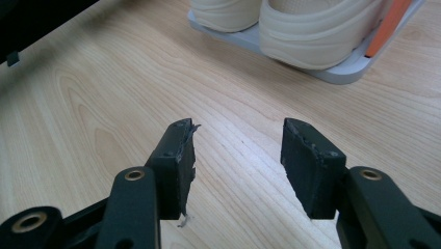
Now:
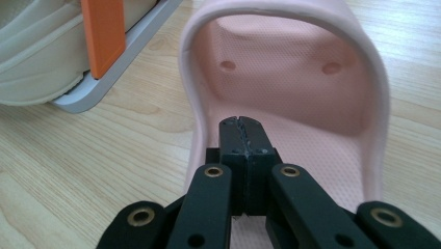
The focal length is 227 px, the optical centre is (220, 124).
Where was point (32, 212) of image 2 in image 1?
hidden
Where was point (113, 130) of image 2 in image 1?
[388, 105]
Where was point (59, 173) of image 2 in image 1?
[339, 132]
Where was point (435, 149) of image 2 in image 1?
out of view
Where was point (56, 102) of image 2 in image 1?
[329, 71]
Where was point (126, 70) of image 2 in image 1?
[381, 54]
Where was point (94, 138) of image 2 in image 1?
[367, 109]
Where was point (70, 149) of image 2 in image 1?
[342, 114]
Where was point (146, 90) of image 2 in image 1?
[415, 75]
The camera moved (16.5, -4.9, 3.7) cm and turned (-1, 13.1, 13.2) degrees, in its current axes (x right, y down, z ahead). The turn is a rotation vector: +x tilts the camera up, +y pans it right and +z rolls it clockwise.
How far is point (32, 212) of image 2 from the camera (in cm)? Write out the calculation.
Match in image 1: hidden, so can't triangulate
Depth ≈ 14.9 cm
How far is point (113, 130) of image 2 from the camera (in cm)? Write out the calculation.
Match in image 1: (388, 105)
Lens distortion: small
Corrected for the turn = (388, 105) rotated by (1, -13.1, -13.2) degrees = (311, 76)
Shift in x = 311 − 113 = 198 px
Pixels from centre = 311 − 220 = 91 px
Depth = (focal length × move right − pixels from centre × move ahead) ÷ shift = (227 × 16.5 − 91 × 3.7) ÷ 198 = (3745.5 − 336.7) ÷ 198 = 3408.8 ÷ 198 = 17.2 cm
